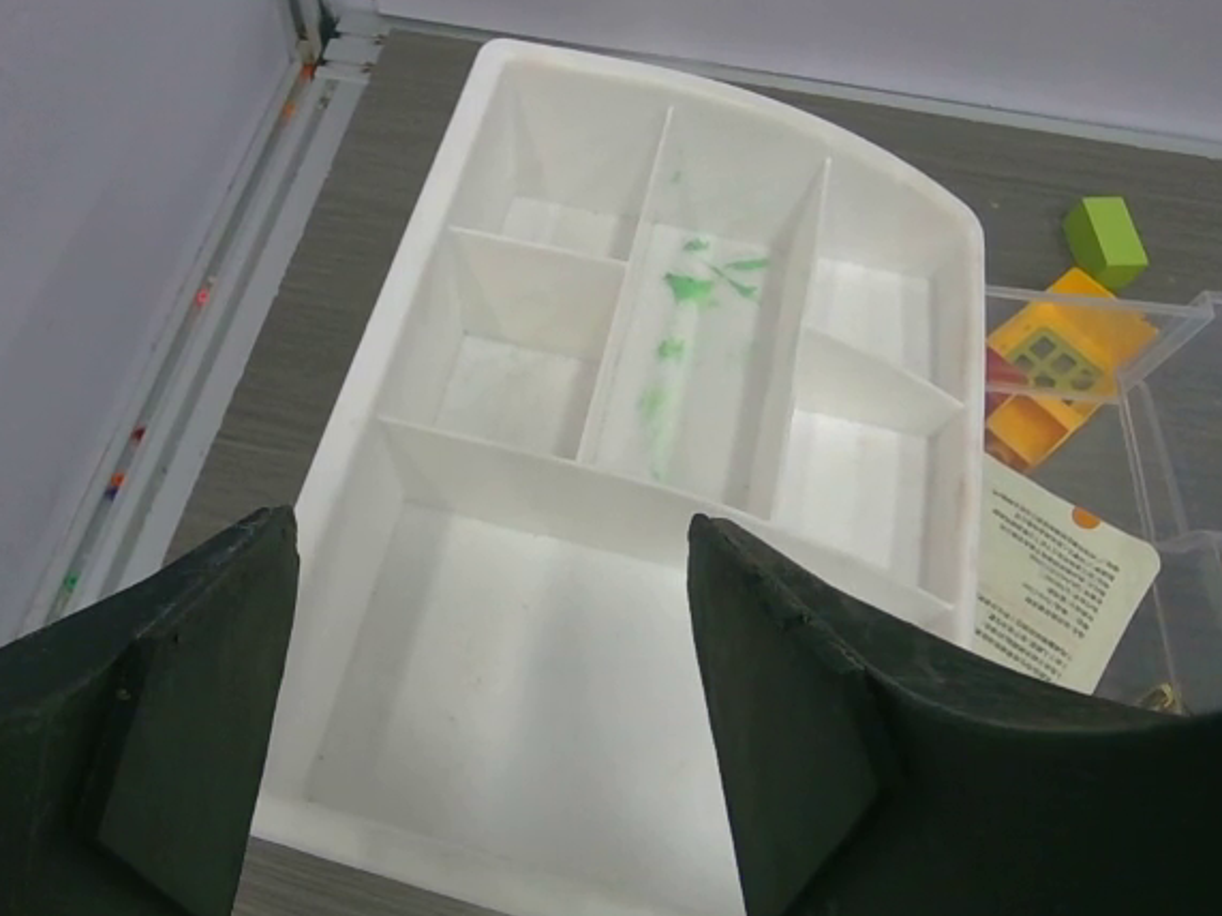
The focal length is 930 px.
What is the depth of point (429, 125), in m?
0.625
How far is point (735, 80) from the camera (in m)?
0.648
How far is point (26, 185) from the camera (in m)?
0.449
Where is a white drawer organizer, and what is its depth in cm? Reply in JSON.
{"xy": [673, 341], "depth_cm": 30.2}
